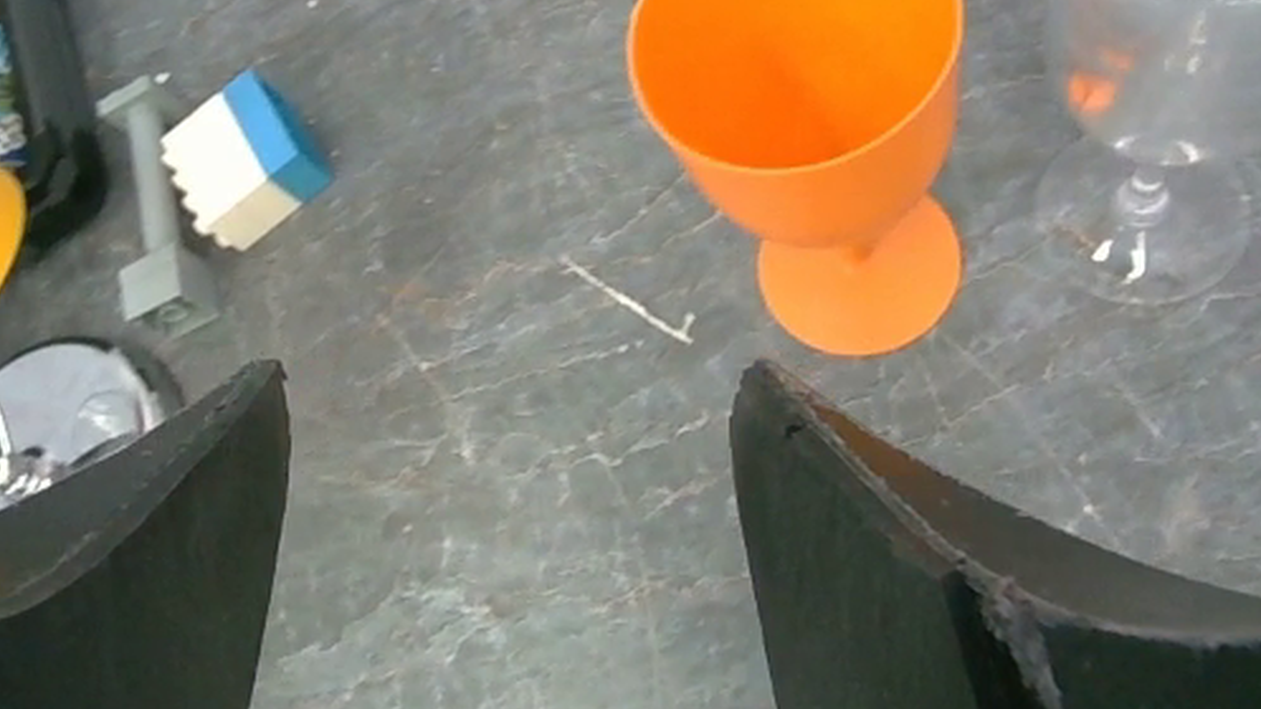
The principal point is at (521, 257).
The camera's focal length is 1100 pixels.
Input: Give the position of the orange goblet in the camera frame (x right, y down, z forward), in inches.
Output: (3.2, -2.9, 12.6)
